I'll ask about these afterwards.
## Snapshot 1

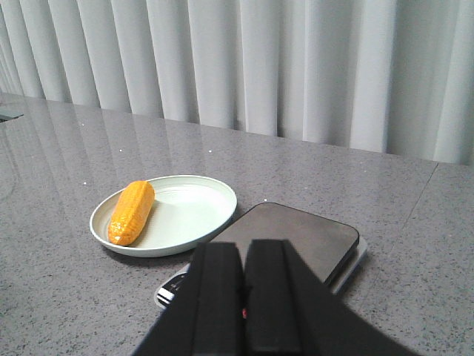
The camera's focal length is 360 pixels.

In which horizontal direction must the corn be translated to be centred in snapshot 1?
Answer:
Right.
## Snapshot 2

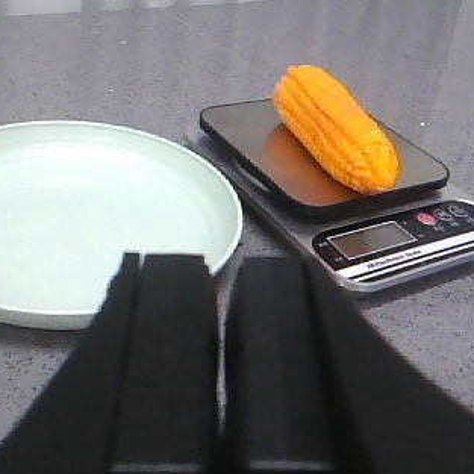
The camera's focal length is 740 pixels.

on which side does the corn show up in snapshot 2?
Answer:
Right.
